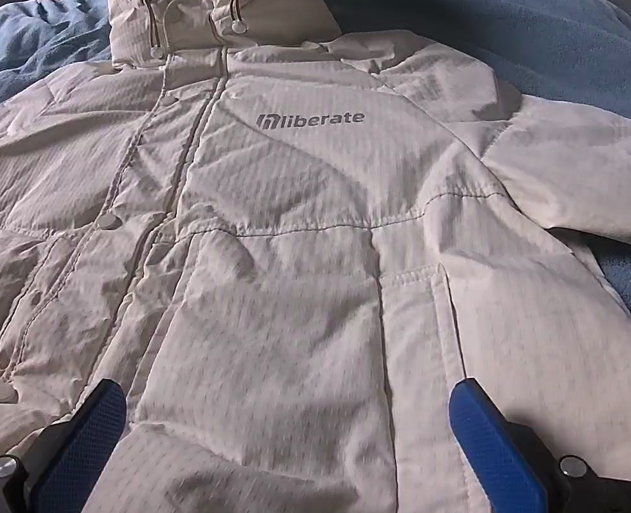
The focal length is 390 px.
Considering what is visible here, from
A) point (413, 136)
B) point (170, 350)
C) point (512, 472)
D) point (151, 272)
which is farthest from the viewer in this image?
point (413, 136)

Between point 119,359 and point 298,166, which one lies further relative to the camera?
point 298,166

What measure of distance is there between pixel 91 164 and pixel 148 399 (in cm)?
22.9

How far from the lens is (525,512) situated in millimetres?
61

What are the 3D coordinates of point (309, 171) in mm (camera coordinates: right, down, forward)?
(-4, -58, 264)

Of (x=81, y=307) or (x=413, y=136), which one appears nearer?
(x=81, y=307)

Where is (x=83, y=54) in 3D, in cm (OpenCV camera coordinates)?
(-33.1, -30.2, 44.6)

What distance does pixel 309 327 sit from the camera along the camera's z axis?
18.1 cm

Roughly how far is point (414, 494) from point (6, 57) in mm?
812

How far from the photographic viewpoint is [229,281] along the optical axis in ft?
0.67

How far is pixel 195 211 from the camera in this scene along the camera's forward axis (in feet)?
0.82

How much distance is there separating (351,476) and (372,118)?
236 mm

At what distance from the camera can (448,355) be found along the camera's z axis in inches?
6.03

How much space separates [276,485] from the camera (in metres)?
0.12

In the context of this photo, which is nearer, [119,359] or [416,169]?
[119,359]

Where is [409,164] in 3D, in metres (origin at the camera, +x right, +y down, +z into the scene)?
(0.061, -0.060, 0.248)

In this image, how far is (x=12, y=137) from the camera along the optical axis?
308 mm

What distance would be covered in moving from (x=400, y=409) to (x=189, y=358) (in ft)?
0.32

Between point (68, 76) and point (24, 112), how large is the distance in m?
0.07

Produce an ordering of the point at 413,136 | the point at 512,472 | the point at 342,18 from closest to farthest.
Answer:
the point at 512,472 → the point at 413,136 → the point at 342,18

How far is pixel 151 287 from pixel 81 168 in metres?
0.16

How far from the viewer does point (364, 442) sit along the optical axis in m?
0.14

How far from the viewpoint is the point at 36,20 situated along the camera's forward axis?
519mm
